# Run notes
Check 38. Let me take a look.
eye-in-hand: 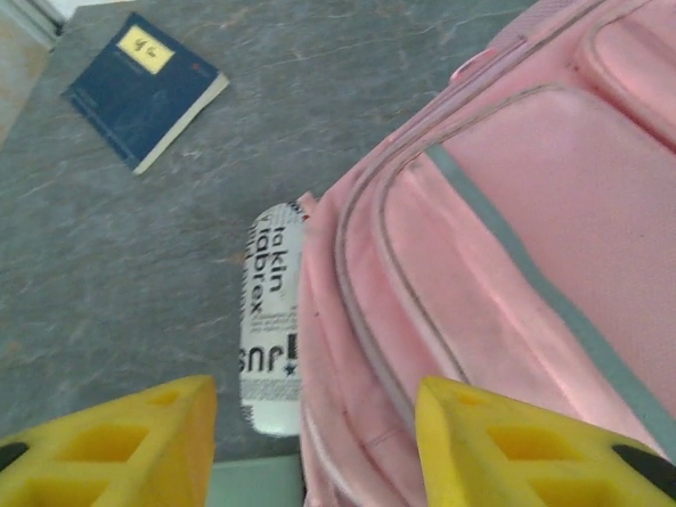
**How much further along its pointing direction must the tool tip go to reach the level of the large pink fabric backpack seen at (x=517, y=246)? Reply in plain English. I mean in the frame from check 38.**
Around 11.3 centimetres forward.

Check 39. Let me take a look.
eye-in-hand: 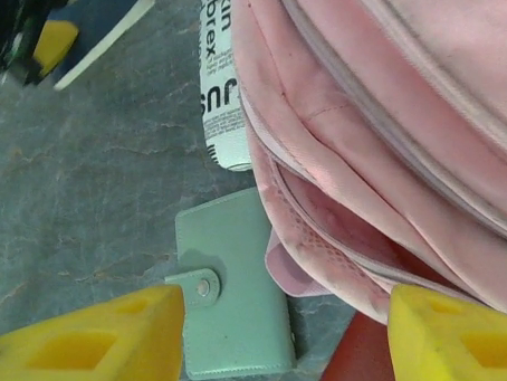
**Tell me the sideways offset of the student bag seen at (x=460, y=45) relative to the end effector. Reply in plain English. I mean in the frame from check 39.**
About 6.2 centimetres right, I think.

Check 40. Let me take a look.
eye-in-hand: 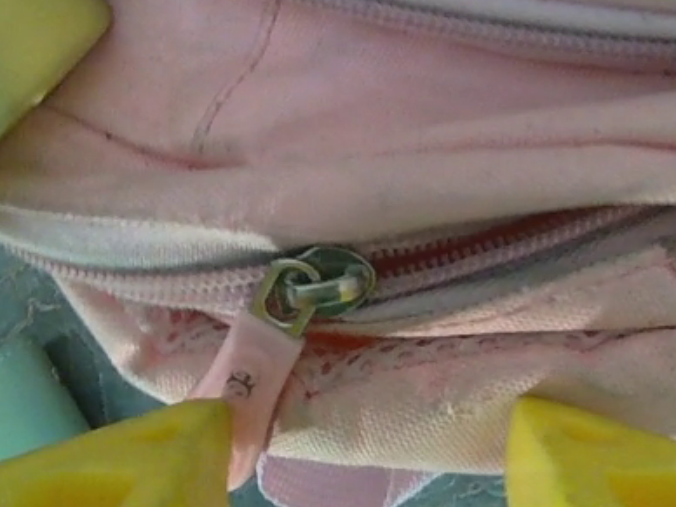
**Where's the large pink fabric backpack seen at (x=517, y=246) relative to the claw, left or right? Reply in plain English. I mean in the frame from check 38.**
Should be right.

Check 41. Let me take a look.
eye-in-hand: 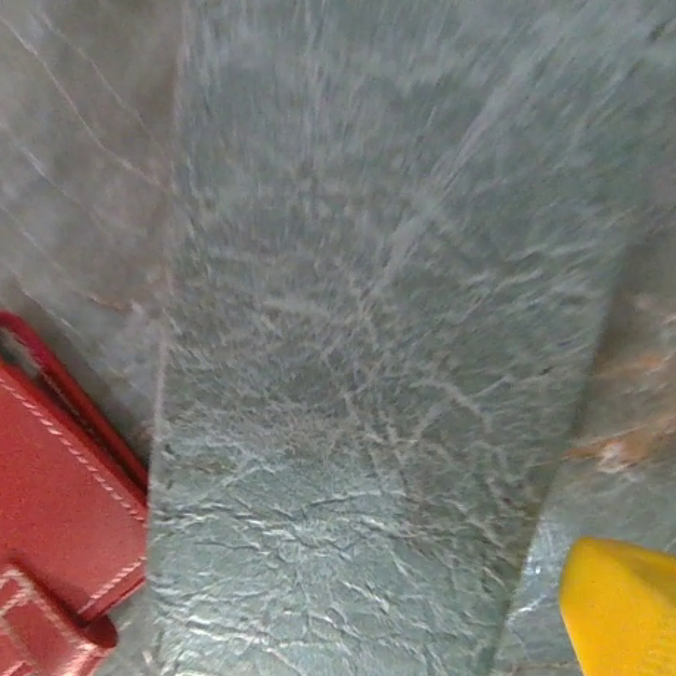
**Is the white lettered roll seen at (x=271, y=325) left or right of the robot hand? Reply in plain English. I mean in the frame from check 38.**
Left for the white lettered roll seen at (x=271, y=325).

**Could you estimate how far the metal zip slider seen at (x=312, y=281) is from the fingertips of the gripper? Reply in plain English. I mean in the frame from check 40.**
The gap is 2.2 centimetres.

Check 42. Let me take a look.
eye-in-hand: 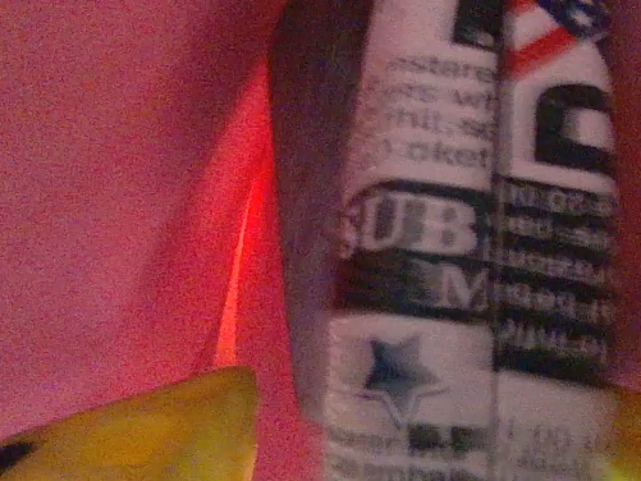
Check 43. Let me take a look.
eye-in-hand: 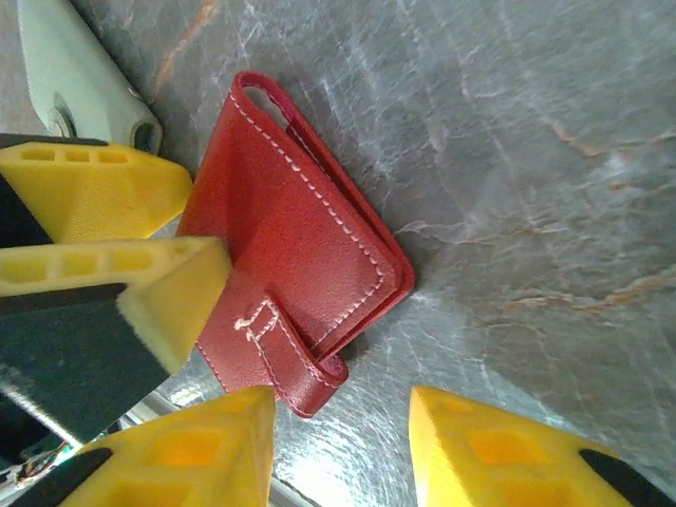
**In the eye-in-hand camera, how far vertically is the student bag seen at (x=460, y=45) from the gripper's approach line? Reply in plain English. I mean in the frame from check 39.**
Go 3.5 centimetres up.

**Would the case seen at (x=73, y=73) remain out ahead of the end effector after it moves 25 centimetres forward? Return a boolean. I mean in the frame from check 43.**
False

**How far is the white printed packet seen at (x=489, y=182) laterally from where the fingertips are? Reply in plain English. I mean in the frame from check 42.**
I'd say 1.3 centimetres right.

